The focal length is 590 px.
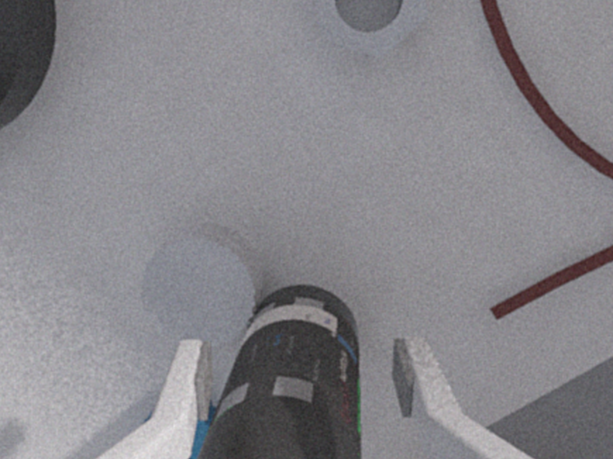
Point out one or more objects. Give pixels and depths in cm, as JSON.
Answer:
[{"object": "bottle", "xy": [286, 421], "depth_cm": 16.7}]

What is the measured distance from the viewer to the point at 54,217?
263 mm

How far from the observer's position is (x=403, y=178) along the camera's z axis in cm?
24.5

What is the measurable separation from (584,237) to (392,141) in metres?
0.09

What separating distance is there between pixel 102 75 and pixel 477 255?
0.17 metres

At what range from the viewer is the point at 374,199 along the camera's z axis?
0.25 meters

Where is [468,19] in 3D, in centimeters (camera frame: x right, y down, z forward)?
(6.3, -8.1, 22.5)

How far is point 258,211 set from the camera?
0.25 metres

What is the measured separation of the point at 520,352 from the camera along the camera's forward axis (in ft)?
0.86

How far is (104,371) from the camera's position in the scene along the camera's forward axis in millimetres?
283

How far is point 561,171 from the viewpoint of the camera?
239 millimetres

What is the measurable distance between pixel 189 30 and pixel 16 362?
0.593ft

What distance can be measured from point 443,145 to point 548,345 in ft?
0.32

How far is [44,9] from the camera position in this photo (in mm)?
227

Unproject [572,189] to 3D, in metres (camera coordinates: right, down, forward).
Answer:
(0.107, -0.017, 0.241)
